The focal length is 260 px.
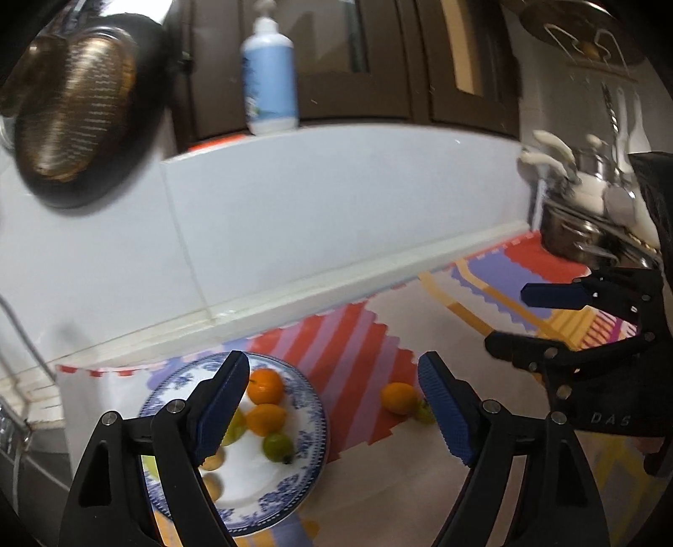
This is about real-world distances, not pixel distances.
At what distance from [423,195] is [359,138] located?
0.136 meters

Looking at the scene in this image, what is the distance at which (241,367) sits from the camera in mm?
101

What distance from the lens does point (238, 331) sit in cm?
31.7

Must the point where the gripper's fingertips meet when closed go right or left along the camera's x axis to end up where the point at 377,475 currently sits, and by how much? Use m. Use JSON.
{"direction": "right", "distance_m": 0.037}

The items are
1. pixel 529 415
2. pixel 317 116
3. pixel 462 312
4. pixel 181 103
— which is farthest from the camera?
pixel 462 312

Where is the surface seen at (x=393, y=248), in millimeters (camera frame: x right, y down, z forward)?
(91, -57, 379)

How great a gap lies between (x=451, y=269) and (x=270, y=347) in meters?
0.323

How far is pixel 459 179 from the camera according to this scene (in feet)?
1.208

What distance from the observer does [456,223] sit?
1.345 feet

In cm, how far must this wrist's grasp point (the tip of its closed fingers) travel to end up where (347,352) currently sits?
17.9

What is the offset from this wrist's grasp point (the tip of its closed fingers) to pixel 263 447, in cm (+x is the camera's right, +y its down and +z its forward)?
(-6.0, 10.2, 5.3)

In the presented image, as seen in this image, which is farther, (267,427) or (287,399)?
(287,399)

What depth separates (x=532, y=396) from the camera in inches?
7.93

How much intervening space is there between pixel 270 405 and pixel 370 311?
19.5 cm

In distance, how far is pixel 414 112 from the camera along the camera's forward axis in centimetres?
35.0

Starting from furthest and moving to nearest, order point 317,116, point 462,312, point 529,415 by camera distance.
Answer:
point 462,312 → point 317,116 → point 529,415

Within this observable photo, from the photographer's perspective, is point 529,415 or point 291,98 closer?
point 529,415

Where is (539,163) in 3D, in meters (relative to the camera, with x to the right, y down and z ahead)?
(0.440, -0.260, 0.373)

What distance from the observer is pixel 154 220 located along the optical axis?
0.742ft

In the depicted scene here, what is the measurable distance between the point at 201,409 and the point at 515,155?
63.0 centimetres

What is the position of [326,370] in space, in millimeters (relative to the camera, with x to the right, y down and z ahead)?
(-8, 96, 282)

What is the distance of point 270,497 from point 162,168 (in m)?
0.324

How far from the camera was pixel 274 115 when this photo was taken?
0.236 m

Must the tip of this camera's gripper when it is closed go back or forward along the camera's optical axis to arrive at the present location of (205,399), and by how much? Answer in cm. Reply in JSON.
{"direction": "back", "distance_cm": 5.6}

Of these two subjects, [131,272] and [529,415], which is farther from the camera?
[131,272]

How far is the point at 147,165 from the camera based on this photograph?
195mm

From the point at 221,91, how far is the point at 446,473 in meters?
0.479
